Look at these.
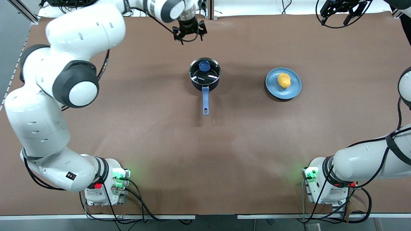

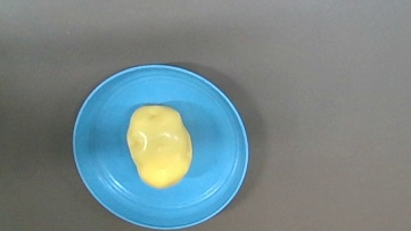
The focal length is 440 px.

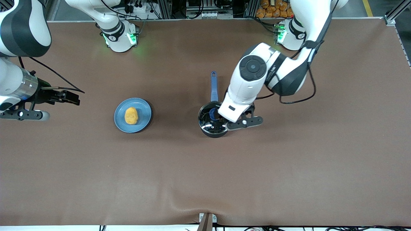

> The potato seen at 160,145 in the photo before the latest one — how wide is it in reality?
65 millimeters
